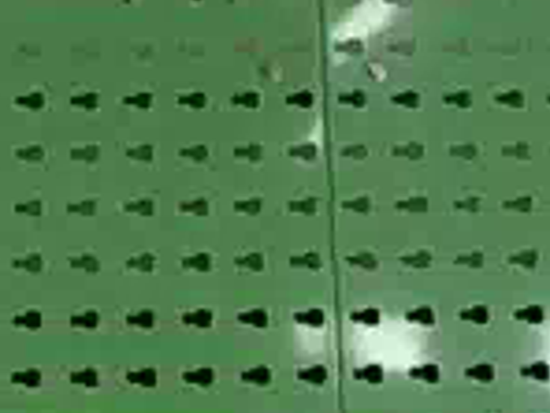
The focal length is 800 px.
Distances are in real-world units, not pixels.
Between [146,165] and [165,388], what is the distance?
19.9cm

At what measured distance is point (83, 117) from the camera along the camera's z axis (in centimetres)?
72.1

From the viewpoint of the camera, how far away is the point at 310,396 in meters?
0.724

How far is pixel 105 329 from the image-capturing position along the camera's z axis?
69.7cm

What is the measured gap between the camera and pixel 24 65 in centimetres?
71.7

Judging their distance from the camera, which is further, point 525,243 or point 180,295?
point 525,243

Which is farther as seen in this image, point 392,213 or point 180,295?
point 392,213

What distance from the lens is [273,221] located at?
0.741m

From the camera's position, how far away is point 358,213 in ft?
2.486

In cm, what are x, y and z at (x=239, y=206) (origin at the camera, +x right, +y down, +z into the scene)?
(-3.5, 0.0, 74.1)

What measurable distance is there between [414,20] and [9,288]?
45.7 centimetres

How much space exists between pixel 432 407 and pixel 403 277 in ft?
0.378

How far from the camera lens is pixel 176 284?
0.715 metres

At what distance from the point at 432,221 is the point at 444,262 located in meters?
0.038

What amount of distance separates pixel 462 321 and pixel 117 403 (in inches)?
12.45

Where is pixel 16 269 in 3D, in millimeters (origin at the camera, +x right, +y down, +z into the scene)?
(-230, 57, 688)

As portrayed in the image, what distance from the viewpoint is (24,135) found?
2.320 ft

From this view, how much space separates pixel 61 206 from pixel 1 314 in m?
0.109

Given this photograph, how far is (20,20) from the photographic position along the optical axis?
2.372 feet

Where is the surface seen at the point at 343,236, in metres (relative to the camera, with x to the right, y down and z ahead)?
(0.058, 0.026, 0.752)
